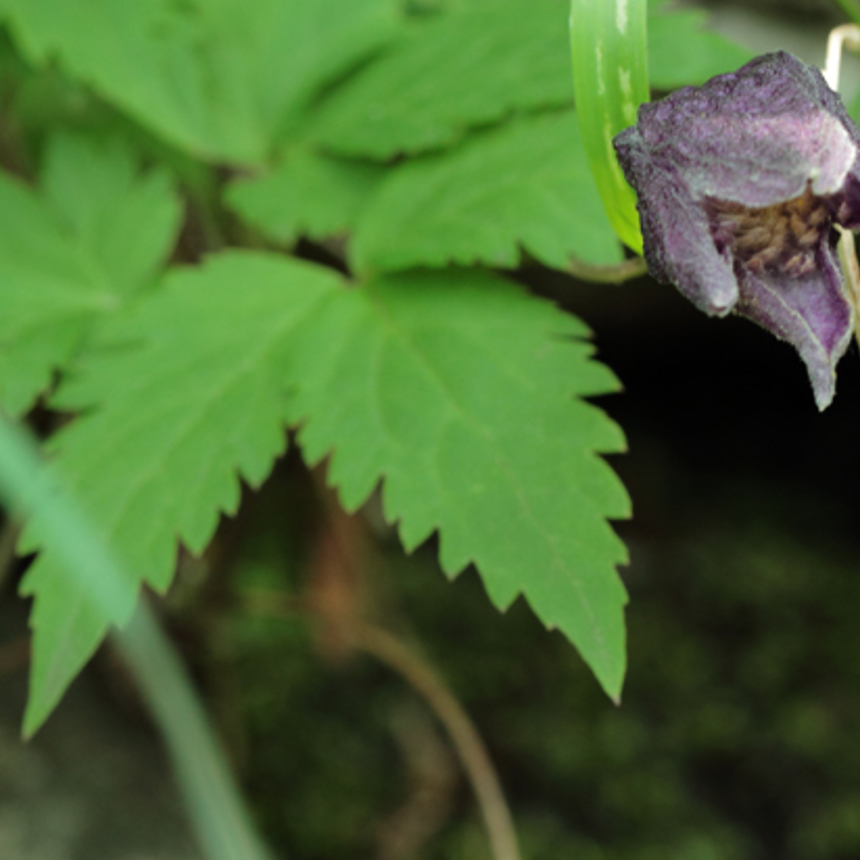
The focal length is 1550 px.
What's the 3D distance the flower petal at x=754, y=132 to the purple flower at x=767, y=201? 0.6 centimeters
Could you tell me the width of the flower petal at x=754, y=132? 1.2 centimeters
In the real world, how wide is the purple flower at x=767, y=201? 2.2 centimeters
